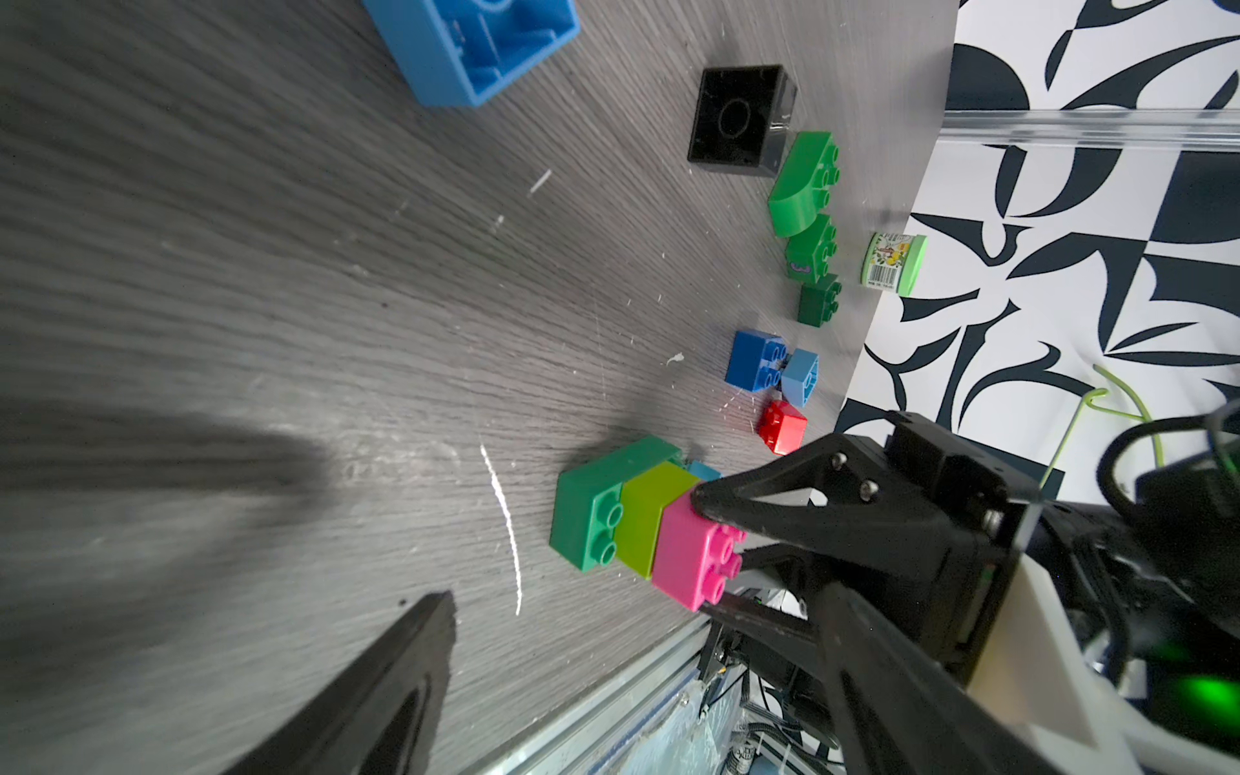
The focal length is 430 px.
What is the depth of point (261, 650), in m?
0.097
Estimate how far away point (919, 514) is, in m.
0.141
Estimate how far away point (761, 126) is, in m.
0.155
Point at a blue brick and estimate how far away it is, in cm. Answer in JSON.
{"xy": [754, 360], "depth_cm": 25.9}
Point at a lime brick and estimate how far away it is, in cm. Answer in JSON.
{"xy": [647, 524], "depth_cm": 16.3}
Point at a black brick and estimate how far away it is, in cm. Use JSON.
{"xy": [737, 121], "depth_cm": 16.1}
